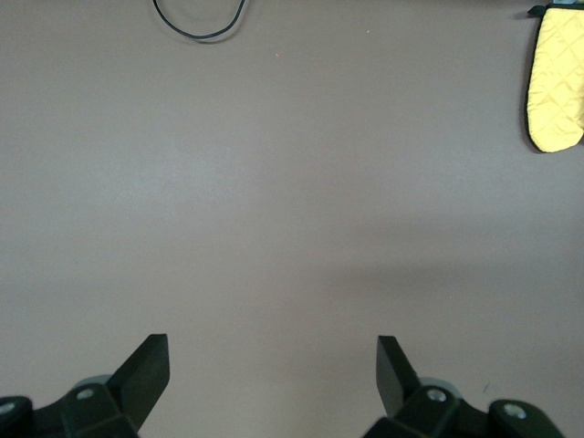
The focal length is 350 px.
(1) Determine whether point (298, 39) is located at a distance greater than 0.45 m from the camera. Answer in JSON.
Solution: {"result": true}
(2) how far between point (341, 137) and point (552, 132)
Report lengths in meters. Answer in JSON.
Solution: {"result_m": 0.349}
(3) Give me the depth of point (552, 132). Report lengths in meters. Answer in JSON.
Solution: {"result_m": 0.581}
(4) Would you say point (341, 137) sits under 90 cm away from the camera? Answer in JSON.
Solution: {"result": true}
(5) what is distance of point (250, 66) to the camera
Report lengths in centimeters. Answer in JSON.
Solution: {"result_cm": 58.5}
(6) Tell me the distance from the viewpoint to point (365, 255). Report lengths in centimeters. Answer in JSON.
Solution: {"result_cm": 60.5}
